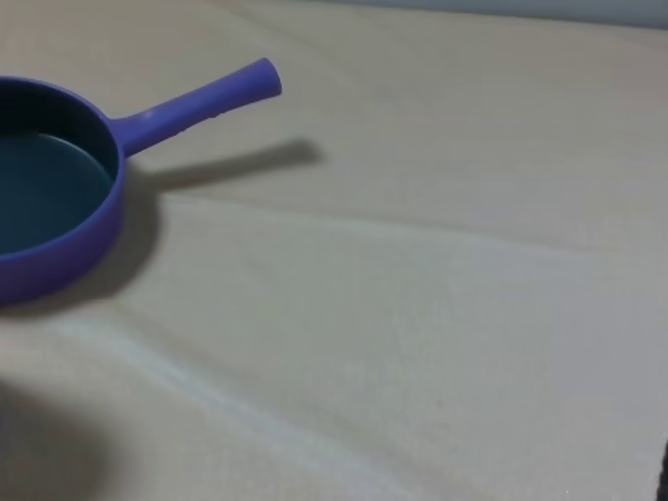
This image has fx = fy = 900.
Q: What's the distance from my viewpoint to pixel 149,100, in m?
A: Close to 0.565 meters.
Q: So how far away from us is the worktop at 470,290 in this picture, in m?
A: Looks like 0.488 meters.
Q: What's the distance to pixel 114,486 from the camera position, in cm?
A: Pixel 114,486 sits about 38.4 centimeters away.
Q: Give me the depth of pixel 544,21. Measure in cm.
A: Around 67.6 centimeters.
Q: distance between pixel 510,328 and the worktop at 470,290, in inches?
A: Roughly 1.2 inches.
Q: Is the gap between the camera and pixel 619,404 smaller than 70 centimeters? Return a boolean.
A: True
